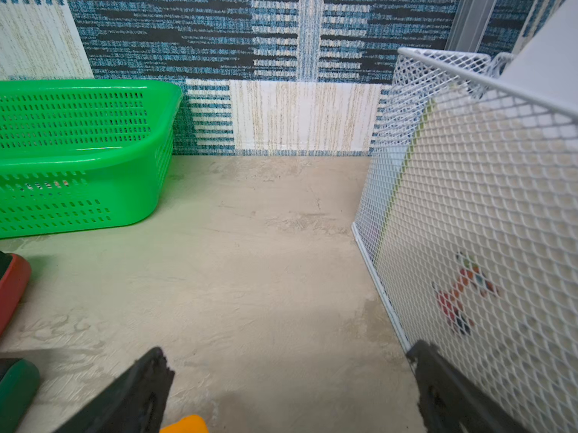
For the fingertips to be even with the basket at pixel (42, 162), the arm must advance 15.0 centimetres.
The vertical component of the basket at pixel (42, 162)'s offset from the gripper axis, in the wrist image, is 3.0 centimetres up.
